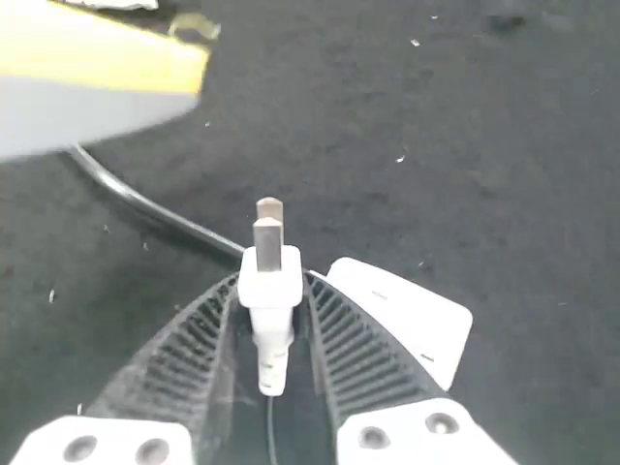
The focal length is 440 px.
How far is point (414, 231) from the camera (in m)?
0.18
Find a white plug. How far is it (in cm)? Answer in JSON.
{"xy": [269, 286], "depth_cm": 11.1}
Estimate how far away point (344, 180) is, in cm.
17.9
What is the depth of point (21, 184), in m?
0.17
